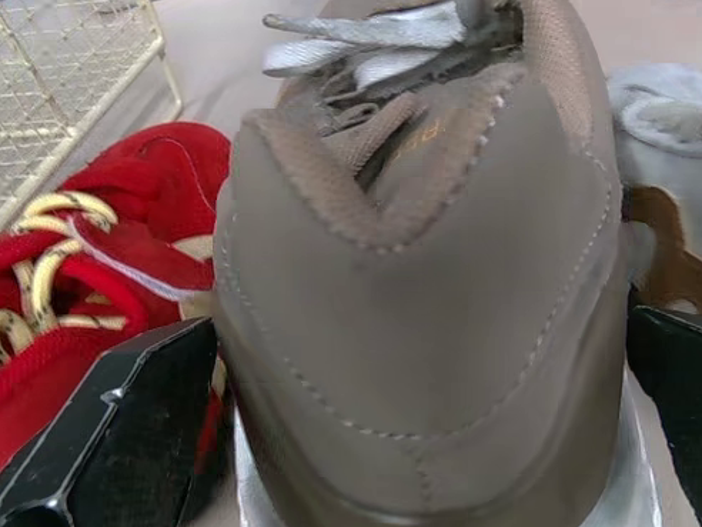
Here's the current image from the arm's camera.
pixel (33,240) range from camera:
0.144 m
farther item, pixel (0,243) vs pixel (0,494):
pixel (0,243)
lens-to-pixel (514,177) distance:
0.061 m
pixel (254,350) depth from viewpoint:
0.077 m
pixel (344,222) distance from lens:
0.061 m
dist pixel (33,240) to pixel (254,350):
0.097 m
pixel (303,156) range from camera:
0.067 m
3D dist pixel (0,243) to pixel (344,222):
0.118 m
